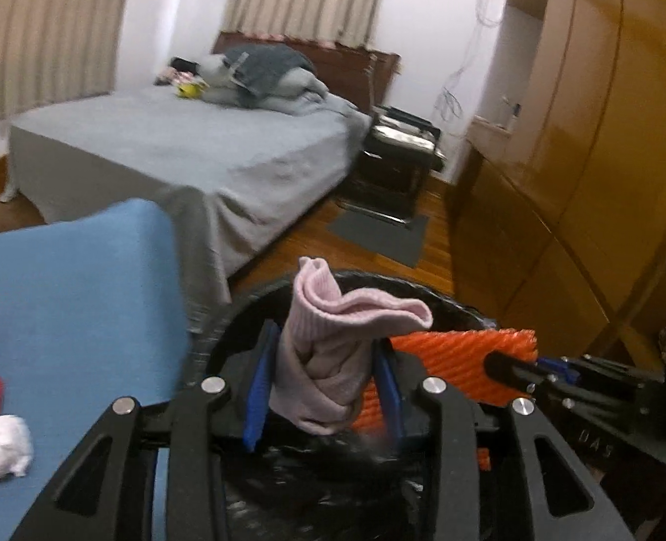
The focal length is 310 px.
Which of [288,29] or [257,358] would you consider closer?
[257,358]

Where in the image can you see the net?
(449, 356)

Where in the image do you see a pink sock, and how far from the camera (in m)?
[341,356], 0.098 m

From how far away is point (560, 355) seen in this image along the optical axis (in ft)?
1.47

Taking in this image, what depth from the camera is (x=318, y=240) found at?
4.587ft

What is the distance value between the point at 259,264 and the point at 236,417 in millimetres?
1111

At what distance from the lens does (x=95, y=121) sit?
861 millimetres

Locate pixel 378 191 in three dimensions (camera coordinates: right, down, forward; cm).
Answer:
(31.1, -53.6, 202.0)

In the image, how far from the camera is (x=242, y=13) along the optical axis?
1.95 meters

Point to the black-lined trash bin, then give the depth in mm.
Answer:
(222, 326), 248 mm

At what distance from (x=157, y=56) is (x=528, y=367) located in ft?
11.22

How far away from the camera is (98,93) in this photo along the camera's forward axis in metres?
1.62

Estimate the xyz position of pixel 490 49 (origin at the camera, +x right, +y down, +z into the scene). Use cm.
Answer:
(126.2, -171.0, 167.3)

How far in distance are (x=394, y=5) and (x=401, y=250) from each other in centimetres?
201.0

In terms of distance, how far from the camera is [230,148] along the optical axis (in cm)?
80.0

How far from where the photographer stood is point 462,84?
1899mm

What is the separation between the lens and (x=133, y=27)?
158.1 cm

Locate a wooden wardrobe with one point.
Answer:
[593,128]

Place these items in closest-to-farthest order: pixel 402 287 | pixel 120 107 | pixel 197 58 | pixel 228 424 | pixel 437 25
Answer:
pixel 228 424
pixel 402 287
pixel 120 107
pixel 437 25
pixel 197 58

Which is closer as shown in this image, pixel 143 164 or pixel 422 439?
pixel 422 439

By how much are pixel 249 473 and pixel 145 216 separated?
15.05 inches
